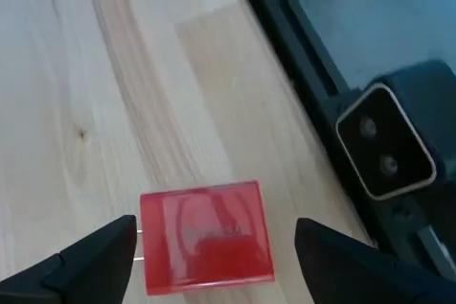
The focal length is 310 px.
how much the gripper must go left-right, up-down and front-back for touching the small red plastic block at <206, 236> in inches? Number only. Count right and up and forward as positive.

0.0, -0.7, 0.9

